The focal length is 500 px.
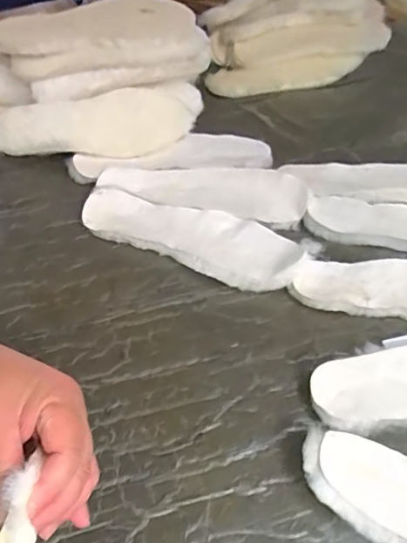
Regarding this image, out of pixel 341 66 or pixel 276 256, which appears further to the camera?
pixel 341 66

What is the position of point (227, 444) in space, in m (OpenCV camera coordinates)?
(0.020, 0.155, 0.446)

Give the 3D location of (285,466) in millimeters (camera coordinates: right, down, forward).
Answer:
(70, 169, 434)

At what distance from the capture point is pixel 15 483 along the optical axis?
264 mm

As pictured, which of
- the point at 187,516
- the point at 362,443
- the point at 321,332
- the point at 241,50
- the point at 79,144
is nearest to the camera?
the point at 187,516

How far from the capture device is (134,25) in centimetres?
69.0

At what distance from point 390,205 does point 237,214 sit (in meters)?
0.196

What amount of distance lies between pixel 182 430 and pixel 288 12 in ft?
2.504

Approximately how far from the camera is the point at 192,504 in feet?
1.334

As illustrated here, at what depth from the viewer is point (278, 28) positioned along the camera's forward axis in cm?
90.9

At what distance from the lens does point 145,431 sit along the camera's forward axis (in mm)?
448

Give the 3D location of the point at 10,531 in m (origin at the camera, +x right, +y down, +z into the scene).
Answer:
(-0.105, 0.142, 0.257)

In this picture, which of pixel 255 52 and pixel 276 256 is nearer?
pixel 276 256

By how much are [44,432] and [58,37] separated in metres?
0.600

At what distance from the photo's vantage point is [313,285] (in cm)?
56.6

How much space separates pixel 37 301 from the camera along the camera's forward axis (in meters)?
0.536

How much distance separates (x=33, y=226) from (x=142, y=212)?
0.140 metres

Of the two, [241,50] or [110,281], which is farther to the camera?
[241,50]

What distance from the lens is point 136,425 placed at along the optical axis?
0.451 metres

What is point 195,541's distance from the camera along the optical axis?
0.386 meters

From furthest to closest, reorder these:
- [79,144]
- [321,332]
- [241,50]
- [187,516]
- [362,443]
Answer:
[241,50]
[79,144]
[321,332]
[362,443]
[187,516]

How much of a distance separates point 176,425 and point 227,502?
0.079 m

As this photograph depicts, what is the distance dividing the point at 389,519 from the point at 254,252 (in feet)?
0.965
